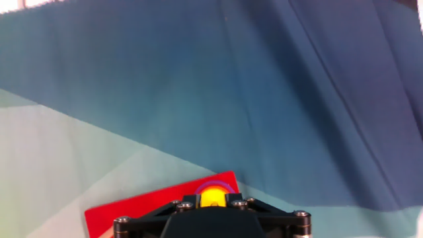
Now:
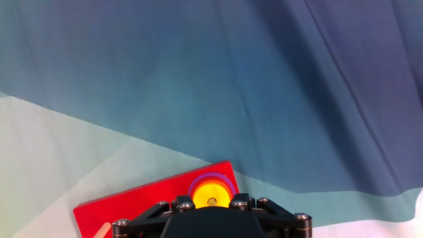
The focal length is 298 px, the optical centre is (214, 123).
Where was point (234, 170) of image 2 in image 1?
[237, 180]
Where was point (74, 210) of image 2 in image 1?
[85, 212]
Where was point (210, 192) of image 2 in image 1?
[213, 197]
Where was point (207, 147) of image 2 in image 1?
[212, 157]
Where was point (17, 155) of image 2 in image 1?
[39, 158]
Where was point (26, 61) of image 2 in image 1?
[56, 75]
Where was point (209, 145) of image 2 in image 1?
[215, 155]
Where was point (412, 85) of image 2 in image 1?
[406, 105]
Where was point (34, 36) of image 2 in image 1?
[65, 54]
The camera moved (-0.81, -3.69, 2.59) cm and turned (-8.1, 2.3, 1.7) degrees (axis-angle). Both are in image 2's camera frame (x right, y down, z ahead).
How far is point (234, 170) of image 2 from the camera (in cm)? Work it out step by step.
Match in image 1: (237, 180)
Lens distortion: small
Without the rotation = (237, 180) rotated by (8.1, -2.3, -1.7) degrees = (226, 137)
Shift in y = 137 - 170 = -33 px
Pixels from centre = 137 - 123 = 14 px
Depth = (focal length · move down - pixels from centre · move ahead) / shift = (298 · (-3.69) - 14 · 2.59) / (-33) = (-1099.62 - 36.26) / (-33) = -1135.88 / (-33) = 34.4 cm
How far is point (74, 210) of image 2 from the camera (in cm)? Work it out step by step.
Match in image 1: (85, 212)
Lens distortion: small
Without the rotation = (85, 212) rotated by (8.1, -2.3, -1.7) degrees = (77, 173)
Shift in y = 173 - 210 = -37 px
Pixels from centre = 173 - 123 = 50 px
Depth = (focal length · move down - pixels from centre · move ahead) / shift = (298 · (-3.69) - 50 · 2.59) / (-37) = (-1099.62 - 129.5) / (-37) = -1229.12 / (-37) = 33.2 cm
